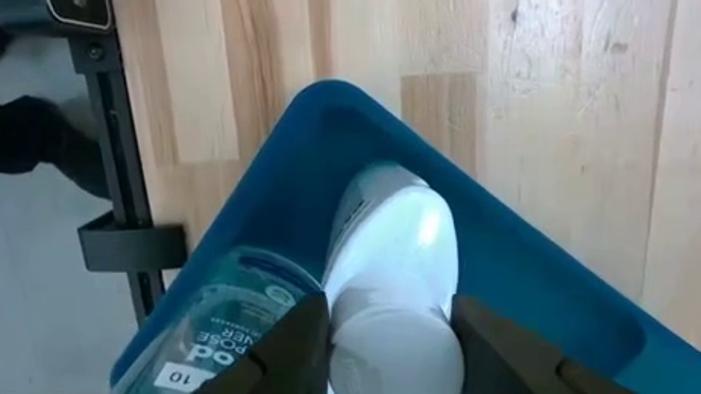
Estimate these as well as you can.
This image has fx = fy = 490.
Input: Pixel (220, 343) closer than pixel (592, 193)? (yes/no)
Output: Yes.
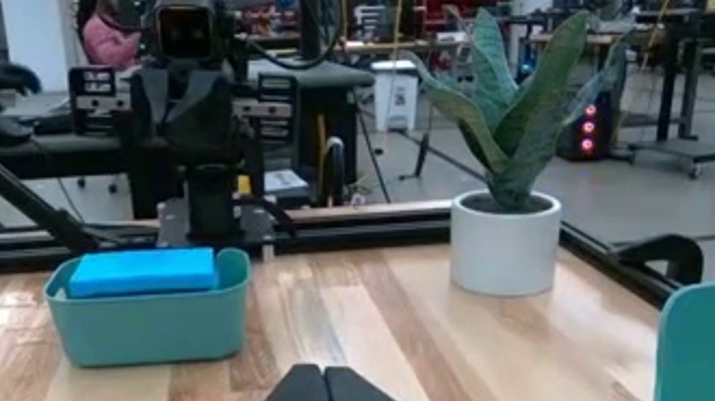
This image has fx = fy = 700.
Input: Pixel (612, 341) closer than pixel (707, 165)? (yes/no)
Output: Yes.
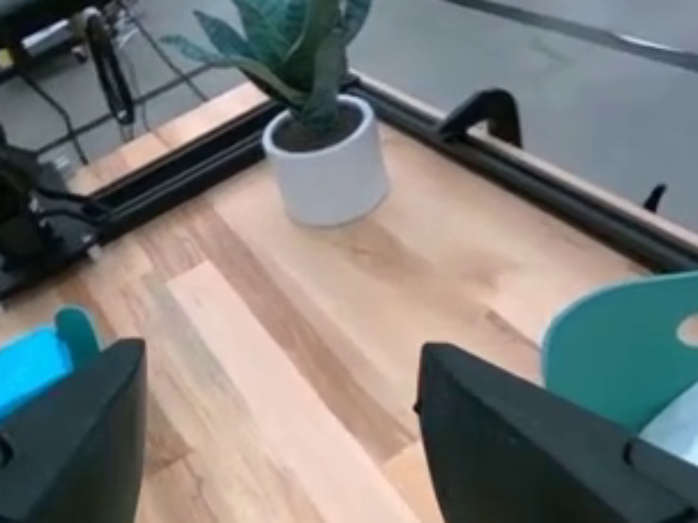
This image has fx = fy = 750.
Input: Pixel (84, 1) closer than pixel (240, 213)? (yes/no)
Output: No.
